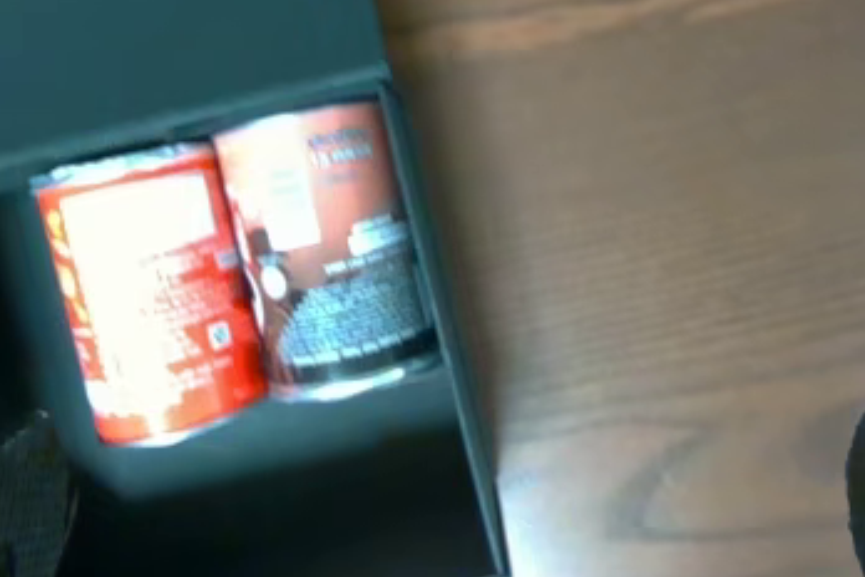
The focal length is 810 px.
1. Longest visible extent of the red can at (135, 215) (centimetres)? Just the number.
10.1
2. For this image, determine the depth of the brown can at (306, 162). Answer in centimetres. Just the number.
28.1
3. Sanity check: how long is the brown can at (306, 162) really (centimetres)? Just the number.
9.9
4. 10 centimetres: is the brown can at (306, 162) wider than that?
no
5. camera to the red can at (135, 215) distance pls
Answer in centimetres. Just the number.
28.4
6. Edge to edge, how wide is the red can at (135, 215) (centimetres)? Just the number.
6.2
